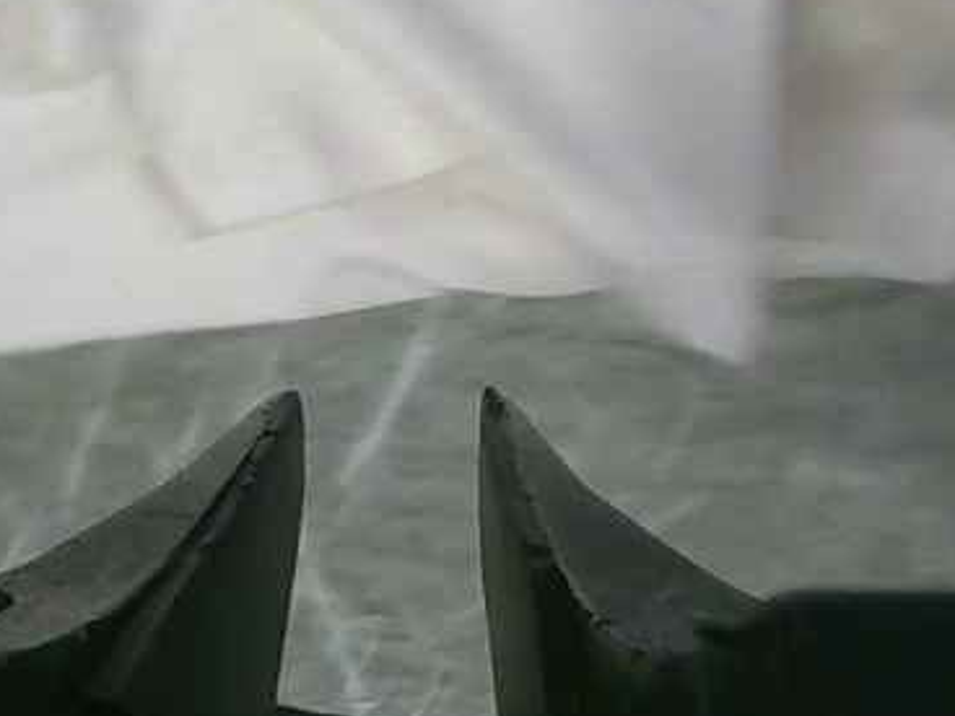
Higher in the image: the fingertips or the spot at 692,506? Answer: In the image, the fingertips appear higher than the spot at 692,506.
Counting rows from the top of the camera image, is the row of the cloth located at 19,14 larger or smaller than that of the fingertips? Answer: The row number is smaller for the cloth located at 19,14.
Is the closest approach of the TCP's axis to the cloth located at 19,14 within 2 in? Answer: no
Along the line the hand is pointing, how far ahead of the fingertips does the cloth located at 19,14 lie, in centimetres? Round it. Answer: 14 cm more.
